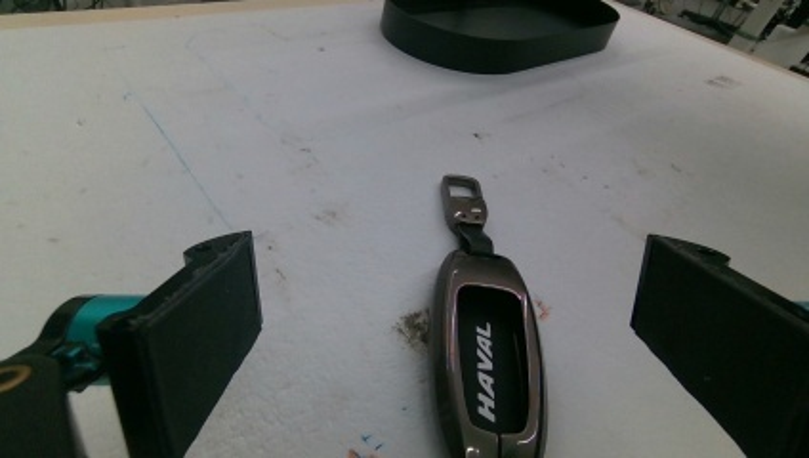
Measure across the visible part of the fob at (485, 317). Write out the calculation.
Physical span ≈ 4.1 cm
Edge pixels: (431, 323), (533, 312)
Span in the image = √((533 - 431)² + (323 - 312)²) = 103 px
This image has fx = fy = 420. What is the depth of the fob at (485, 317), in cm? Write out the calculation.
Depth = focal length · physical span / span in the image = 420 · 4.1 / 103 = 16.7 cm
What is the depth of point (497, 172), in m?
0.26
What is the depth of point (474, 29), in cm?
43.9
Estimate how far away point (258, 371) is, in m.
0.15
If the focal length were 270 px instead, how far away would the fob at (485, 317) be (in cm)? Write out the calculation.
Depth = focal length · physical span / span in the image = 270 · 4.1 / 103 = 10.7 cm
